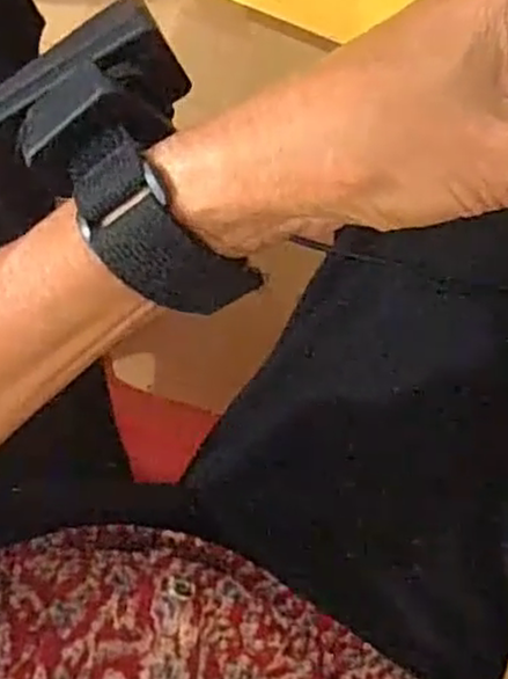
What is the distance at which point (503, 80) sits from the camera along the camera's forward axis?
20.8cm

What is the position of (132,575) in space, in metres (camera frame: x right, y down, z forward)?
(-0.049, 0.093, 0.336)

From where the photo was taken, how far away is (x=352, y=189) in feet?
0.665

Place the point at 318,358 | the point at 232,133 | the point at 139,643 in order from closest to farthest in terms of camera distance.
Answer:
the point at 232,133 < the point at 139,643 < the point at 318,358

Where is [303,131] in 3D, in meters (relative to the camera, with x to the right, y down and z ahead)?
(0.012, -0.051, 0.196)

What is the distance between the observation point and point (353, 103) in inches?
7.61

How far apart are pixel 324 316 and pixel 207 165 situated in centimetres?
27.3

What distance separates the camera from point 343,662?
1.261 feet

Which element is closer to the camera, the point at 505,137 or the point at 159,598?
the point at 505,137

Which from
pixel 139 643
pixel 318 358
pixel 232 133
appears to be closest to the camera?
pixel 232 133

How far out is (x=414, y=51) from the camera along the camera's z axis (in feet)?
0.649

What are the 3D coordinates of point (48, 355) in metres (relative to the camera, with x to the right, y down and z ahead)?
(-0.060, 0.004, 0.235)

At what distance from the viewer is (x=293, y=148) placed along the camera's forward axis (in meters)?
0.197

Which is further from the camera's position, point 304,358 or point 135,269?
point 304,358

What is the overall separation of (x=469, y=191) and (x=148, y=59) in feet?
0.322

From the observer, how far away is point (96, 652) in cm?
30.1

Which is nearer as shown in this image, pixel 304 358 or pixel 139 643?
pixel 139 643

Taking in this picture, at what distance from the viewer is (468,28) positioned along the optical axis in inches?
7.80

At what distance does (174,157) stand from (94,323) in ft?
0.188

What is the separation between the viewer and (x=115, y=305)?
23.1cm

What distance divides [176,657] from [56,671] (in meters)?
0.050

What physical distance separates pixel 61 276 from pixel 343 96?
0.289 ft

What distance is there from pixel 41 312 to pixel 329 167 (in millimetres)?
88
